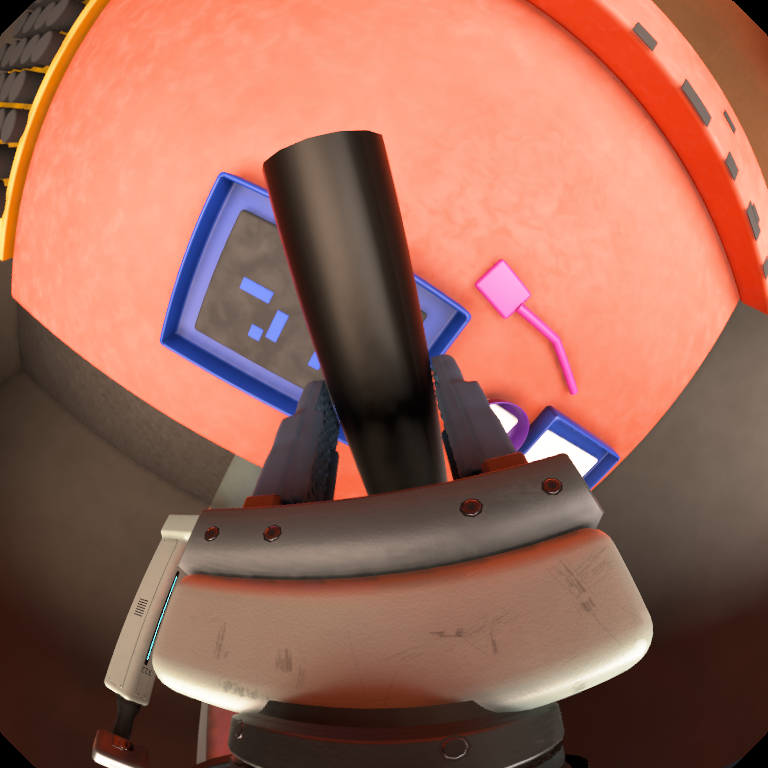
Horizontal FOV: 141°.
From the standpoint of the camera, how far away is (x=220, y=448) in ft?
5.39

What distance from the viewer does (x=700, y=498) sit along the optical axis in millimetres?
1091

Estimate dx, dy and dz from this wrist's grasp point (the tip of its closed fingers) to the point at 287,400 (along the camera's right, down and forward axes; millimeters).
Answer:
(-184, 27, 426)

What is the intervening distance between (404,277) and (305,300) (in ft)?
0.13

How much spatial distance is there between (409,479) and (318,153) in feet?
0.49

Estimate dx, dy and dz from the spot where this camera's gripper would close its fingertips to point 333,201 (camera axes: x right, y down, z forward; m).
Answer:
(-0.017, -0.066, -0.061)

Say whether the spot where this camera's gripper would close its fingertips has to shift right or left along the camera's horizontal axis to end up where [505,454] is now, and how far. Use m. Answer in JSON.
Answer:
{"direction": "right", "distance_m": 0.034}

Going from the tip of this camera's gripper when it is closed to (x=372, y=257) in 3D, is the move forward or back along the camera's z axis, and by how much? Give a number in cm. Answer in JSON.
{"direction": "back", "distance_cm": 4.9}

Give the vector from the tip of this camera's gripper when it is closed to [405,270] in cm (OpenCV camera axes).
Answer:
(0.9, -4.9, -3.7)

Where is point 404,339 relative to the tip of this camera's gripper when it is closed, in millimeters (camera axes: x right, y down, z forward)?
(9, -22, -30)

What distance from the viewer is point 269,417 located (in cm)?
62.1

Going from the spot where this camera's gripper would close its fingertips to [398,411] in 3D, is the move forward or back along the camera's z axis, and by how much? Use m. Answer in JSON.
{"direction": "back", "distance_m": 0.019}

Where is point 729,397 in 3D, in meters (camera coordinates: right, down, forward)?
(2.232, 0.087, 1.119)

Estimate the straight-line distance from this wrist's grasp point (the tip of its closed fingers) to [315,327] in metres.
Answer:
0.05

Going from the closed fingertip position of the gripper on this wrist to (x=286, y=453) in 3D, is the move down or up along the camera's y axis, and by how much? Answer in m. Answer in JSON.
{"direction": "down", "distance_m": 0.019}

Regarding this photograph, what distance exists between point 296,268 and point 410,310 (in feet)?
0.16

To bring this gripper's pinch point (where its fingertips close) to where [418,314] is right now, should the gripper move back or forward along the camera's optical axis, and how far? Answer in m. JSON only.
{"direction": "back", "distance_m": 0.025}

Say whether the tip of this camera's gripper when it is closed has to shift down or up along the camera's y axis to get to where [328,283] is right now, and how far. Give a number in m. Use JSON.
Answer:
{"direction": "up", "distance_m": 0.041}

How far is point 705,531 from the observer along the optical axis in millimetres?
959

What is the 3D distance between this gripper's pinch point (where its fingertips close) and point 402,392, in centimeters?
2.4
